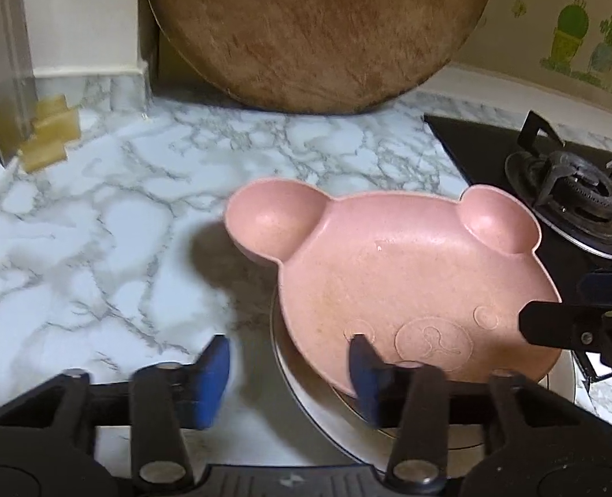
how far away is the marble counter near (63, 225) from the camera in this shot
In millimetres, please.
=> That's 304 millimetres.
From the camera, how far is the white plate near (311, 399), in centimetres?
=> It's about 20.4 centimetres away.
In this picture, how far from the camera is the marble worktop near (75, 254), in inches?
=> Around 11.3 inches.
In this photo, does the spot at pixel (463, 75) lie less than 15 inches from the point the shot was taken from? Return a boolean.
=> false
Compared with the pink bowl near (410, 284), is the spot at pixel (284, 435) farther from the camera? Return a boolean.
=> false
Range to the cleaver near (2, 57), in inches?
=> About 11.9 inches from the camera.
